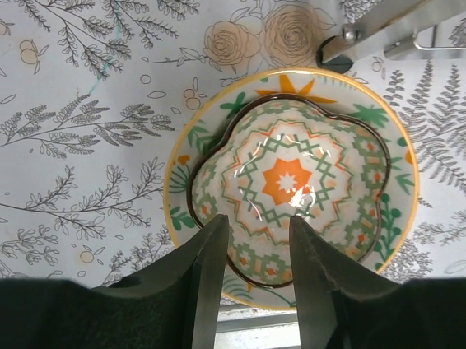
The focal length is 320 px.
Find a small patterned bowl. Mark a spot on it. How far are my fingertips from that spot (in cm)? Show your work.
Where the fingertips would meet: pixel (256, 224), depth ≈ 14.9 cm
Small patterned bowl: pixel (288, 158), depth ≈ 18.4 cm
Forward = object depth − fingertip depth = 18.4 − 14.9 = 3.5 cm
Right of the fingertips ≈ 1.7 cm
Down from the fingertips ≈ -3.4 cm
Total distance = √(forward² + right² + down²) = √(3.5² + 1.7² + (-3.4)²) = 5.2 cm
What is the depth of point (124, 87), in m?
0.200
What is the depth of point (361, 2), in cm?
19.8
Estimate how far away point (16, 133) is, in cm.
20.2
